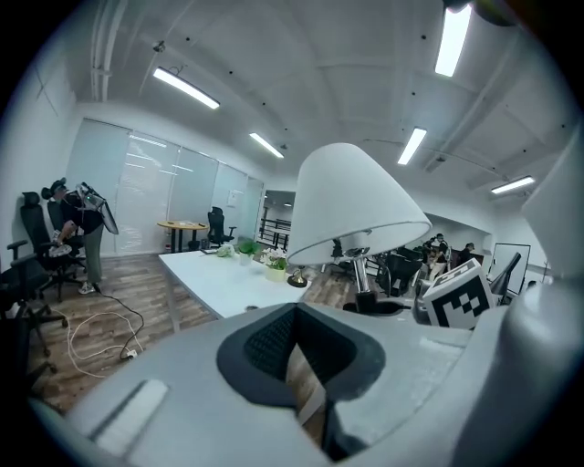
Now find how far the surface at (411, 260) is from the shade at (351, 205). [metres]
2.3 metres
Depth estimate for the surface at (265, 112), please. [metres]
2.7 metres
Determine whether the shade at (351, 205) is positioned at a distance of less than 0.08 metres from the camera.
Nope
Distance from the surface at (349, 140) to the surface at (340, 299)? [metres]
3.9 metres
